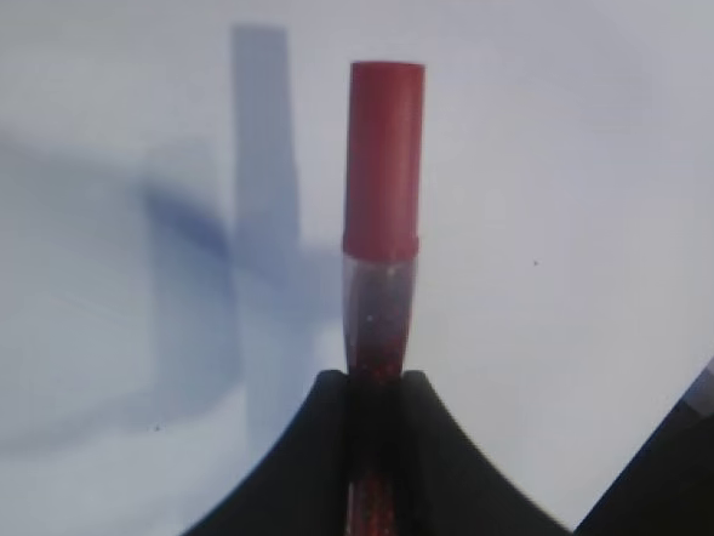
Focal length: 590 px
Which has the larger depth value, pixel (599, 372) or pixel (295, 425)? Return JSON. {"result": "pixel (599, 372)"}
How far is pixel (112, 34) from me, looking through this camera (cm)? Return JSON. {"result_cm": 11.6}
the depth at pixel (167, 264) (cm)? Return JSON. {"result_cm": 13.3}
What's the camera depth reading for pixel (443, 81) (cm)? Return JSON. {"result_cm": 13.9}
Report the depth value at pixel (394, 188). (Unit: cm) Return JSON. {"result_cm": 9.8}
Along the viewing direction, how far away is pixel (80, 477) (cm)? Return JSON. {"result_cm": 14.3}
